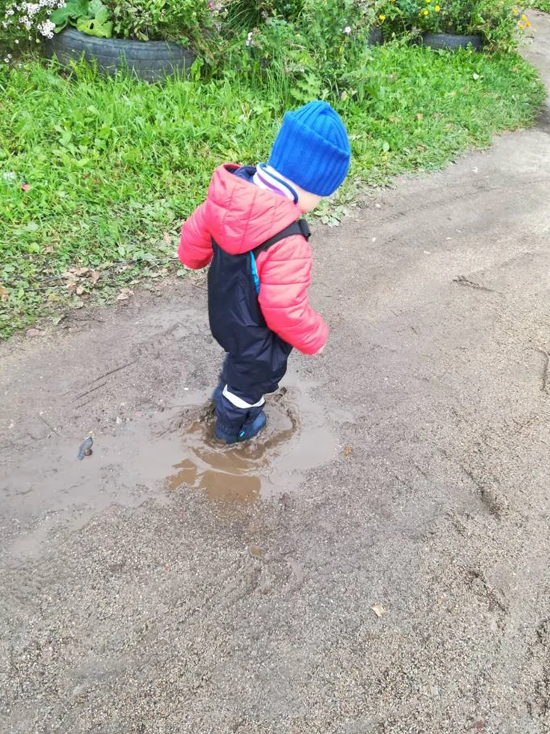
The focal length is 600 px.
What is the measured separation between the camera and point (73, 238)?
157 inches

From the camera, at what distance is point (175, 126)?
4940mm

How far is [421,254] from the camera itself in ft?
14.8

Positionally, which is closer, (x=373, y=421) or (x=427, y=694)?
(x=427, y=694)

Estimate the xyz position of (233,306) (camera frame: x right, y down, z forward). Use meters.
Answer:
(-0.15, -0.22, 2.21)

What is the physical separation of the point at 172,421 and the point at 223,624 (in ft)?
3.47

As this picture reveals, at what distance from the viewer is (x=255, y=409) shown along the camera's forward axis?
2.67 meters

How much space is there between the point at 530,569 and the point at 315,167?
1.83 meters

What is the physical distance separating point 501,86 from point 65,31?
502 centimetres

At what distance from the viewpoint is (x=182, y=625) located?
2.18 meters

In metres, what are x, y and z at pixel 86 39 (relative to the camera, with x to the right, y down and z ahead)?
(-1.66, -2.89, 5.29)

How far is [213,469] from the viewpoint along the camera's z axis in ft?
9.04

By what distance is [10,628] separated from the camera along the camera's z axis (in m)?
2.11

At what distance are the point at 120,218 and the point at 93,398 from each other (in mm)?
1697

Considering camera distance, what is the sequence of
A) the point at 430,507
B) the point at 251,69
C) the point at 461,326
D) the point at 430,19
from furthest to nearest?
the point at 430,19
the point at 251,69
the point at 461,326
the point at 430,507

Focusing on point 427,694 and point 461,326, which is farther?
point 461,326

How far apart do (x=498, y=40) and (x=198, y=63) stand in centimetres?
451

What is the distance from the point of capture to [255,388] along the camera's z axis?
2.46 m

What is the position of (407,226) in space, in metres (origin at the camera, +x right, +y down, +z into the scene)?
(1.06, -1.12, 4.82)

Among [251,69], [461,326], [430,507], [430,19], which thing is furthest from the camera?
[430,19]

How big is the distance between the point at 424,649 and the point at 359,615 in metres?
0.25

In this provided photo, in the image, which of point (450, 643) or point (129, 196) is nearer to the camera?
point (450, 643)

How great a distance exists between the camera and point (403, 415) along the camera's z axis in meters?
3.15
